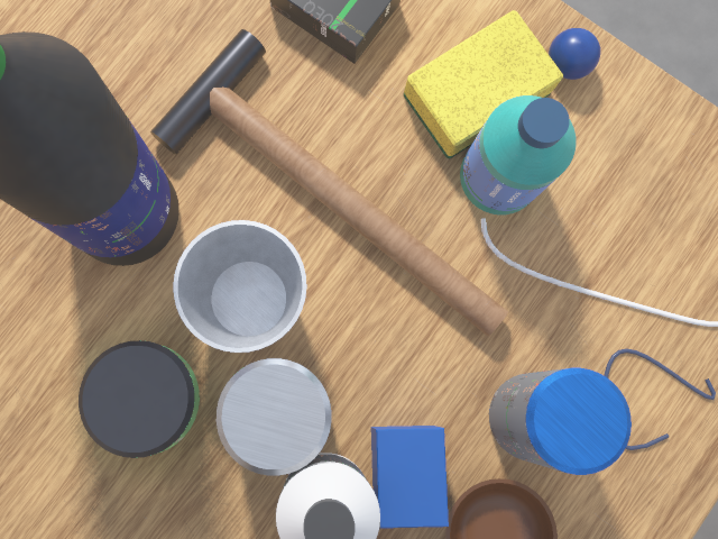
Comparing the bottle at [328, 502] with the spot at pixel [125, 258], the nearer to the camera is the bottle at [328, 502].
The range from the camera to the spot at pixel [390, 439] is 58.1 cm.
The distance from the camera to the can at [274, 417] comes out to 52.7 cm.
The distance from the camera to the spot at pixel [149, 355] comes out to 60.3 cm.
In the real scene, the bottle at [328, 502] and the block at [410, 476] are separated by 11.0 cm, point to point.
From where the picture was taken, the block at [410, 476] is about 57.7 cm away.
